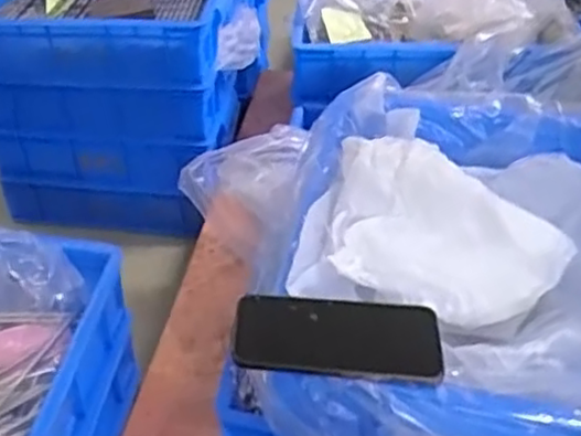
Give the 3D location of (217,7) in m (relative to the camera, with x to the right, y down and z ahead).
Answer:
(-0.109, -0.320, 1.097)

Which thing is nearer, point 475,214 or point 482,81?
point 475,214

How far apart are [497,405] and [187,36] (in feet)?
2.108

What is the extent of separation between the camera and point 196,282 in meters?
1.052

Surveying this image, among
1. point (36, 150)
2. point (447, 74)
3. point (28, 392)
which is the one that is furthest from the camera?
point (36, 150)

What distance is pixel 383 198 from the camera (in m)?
0.725

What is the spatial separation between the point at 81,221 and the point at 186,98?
334 mm

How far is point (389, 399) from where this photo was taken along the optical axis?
23.64 inches

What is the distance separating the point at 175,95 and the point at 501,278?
0.556 metres

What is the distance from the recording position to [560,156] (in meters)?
0.859

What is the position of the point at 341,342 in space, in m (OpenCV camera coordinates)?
(0.043, 0.112, 0.693)

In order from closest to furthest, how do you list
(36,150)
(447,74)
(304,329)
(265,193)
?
(304,329) → (265,193) → (447,74) → (36,150)

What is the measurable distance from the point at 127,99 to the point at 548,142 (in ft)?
1.915

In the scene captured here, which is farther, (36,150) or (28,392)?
(36,150)

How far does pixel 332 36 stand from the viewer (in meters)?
1.172

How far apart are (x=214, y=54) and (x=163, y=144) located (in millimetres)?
174

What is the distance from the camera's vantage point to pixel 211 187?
3.493 ft

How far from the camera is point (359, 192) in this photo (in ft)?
2.386

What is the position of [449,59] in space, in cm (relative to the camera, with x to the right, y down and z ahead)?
(21.7, -22.5, 108.8)

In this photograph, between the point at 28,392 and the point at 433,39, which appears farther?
the point at 433,39

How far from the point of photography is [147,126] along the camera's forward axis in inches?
44.93

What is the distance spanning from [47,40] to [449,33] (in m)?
0.605

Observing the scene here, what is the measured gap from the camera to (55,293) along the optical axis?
0.763 meters
